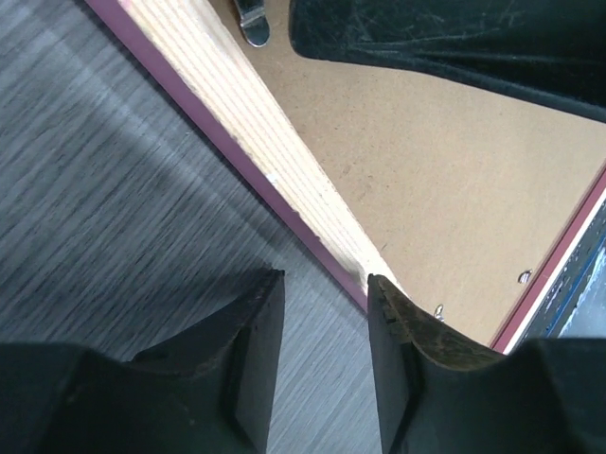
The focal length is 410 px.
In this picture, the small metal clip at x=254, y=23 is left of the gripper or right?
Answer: Pretty sure it's left.
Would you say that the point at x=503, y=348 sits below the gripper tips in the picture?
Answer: Yes.
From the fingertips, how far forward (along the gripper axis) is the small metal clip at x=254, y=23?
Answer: 0.026 meters ahead.
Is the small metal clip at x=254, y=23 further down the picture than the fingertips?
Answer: No.
